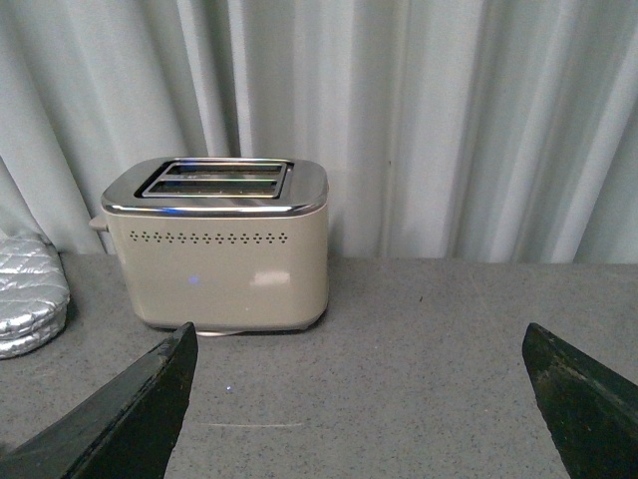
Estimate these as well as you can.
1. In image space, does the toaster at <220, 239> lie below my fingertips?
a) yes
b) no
b
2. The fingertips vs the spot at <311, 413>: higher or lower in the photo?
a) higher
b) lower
a
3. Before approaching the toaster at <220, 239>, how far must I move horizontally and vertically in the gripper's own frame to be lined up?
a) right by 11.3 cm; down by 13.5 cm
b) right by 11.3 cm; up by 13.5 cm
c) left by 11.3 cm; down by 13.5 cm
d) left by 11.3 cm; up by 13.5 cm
c
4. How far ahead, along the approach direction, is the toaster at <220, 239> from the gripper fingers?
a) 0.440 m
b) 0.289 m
b
